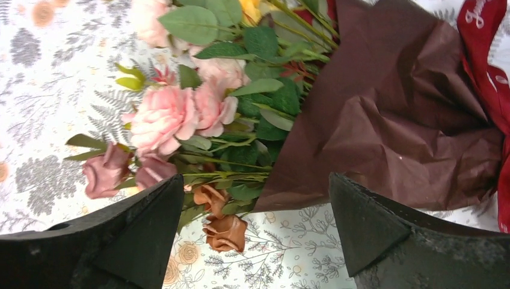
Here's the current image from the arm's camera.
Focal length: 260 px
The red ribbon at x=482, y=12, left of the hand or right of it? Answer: From what I can see, right.
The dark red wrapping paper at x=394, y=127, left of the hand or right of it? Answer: From what I can see, right.
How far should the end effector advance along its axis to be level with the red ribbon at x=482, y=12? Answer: Estimated 5.4 in.
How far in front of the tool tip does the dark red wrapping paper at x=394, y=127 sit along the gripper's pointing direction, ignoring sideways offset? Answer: I'd say 2.6 in.
